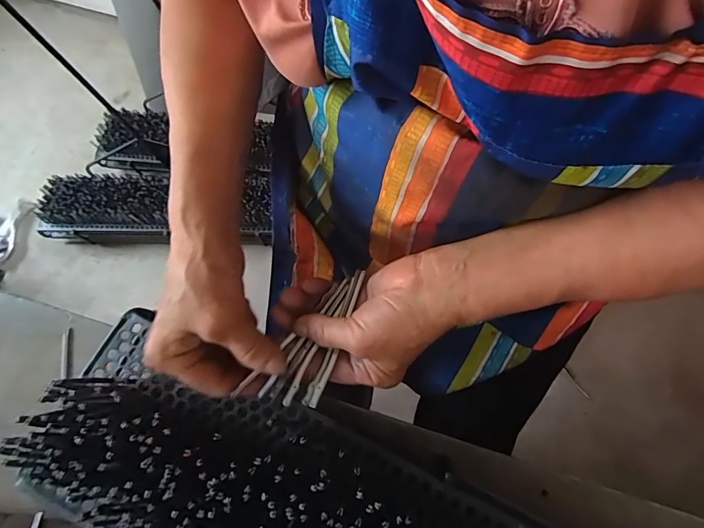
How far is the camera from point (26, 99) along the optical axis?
120.5 centimetres

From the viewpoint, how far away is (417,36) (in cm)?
18.8

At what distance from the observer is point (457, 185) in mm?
266

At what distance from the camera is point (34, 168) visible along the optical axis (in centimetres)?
110.8

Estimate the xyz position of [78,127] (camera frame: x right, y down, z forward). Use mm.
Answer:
(-729, -374, 1168)

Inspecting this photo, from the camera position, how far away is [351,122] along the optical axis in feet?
0.932

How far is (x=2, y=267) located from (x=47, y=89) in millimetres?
509

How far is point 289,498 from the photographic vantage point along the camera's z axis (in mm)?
287

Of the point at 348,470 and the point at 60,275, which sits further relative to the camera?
the point at 60,275

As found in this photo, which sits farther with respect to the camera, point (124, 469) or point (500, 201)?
point (124, 469)

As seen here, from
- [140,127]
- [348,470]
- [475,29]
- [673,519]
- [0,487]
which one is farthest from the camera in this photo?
[140,127]

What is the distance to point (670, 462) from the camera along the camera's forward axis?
759 millimetres

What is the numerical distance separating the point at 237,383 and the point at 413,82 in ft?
0.759

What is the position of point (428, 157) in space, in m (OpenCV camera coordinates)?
(0.051, -0.070, 0.261)

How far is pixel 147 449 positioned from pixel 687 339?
999 mm

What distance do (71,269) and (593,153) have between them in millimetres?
1151

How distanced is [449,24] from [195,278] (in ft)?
0.698

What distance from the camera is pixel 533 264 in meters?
0.261

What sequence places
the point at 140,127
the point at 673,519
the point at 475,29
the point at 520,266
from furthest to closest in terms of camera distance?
the point at 140,127, the point at 673,519, the point at 520,266, the point at 475,29

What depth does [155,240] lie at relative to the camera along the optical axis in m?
1.095

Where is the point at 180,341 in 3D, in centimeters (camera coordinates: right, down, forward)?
(-10.9, 4.8, 28.5)

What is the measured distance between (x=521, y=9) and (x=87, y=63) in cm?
146.8
